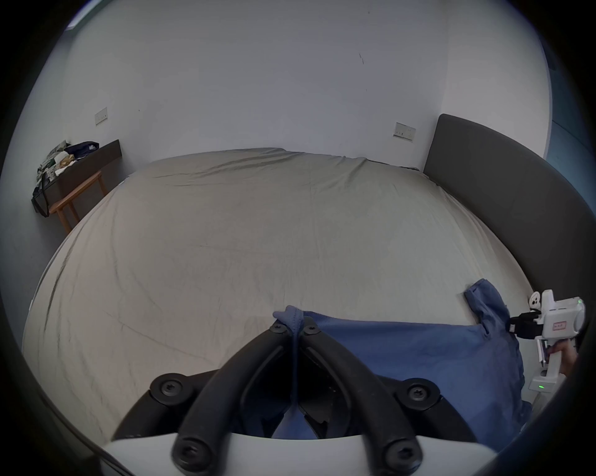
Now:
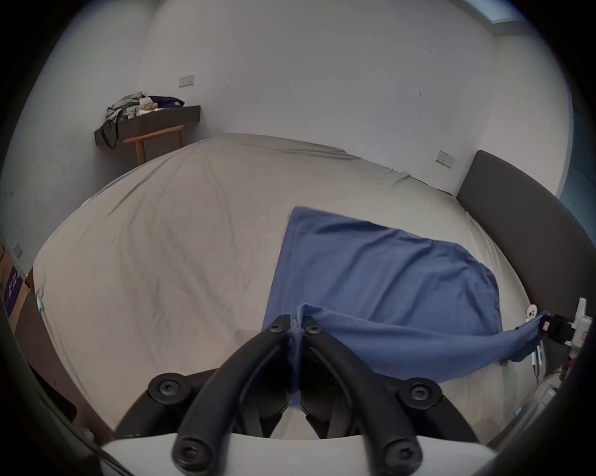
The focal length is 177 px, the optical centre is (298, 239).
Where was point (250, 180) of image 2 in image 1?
[147, 247]
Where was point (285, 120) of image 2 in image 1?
[205, 130]
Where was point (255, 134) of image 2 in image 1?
[178, 155]
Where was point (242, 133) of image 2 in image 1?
[164, 158]
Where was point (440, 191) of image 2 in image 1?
[404, 169]
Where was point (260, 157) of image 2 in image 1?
[169, 196]
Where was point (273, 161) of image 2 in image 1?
[183, 197]
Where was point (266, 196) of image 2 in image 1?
[159, 276]
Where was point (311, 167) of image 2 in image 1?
[230, 191]
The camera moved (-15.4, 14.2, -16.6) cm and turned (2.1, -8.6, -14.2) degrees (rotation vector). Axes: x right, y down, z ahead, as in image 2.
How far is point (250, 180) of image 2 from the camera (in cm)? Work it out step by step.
Match in image 1: (147, 247)
Lens distortion: too large to triangulate
Depth ≈ 54.5 cm
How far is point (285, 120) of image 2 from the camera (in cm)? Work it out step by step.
Match in image 1: (205, 130)
Lens distortion: too large to triangulate
Depth ≈ 108.1 cm
